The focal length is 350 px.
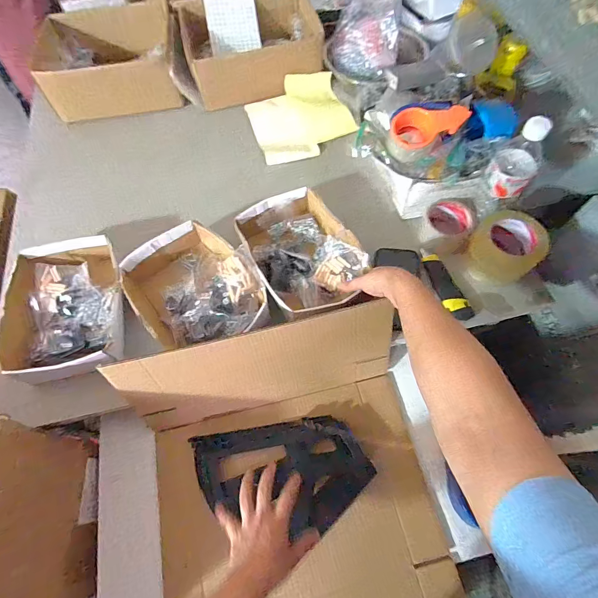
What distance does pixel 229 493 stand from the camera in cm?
58.0

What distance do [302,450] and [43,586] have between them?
0.423 metres

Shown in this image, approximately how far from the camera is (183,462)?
1.983 feet

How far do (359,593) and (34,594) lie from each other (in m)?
0.473

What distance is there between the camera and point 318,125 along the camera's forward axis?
2.773 ft

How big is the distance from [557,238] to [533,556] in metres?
0.713

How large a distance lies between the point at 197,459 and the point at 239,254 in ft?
1.189

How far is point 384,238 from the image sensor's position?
73.5 centimetres

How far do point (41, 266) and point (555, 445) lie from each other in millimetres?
1016

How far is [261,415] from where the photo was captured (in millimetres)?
632

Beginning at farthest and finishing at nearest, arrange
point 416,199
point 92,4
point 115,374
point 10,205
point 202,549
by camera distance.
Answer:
point 92,4 → point 10,205 → point 416,199 → point 202,549 → point 115,374

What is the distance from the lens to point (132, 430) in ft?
2.143

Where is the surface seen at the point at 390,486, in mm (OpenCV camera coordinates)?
(152, 312, 586)

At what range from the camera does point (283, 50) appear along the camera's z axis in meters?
0.837

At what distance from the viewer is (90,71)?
853mm

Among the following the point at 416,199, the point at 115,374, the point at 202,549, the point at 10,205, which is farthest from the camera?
the point at 10,205

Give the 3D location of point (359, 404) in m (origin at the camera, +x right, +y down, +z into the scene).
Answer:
(0.111, 0.192, 0.640)

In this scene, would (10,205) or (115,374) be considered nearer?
(115,374)

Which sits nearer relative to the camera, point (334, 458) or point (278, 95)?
point (334, 458)

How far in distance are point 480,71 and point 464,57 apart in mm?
50

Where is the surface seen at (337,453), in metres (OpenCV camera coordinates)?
(0.066, 0.267, 0.609)

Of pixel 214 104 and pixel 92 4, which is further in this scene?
pixel 92 4

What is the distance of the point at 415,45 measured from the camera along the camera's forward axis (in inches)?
33.64
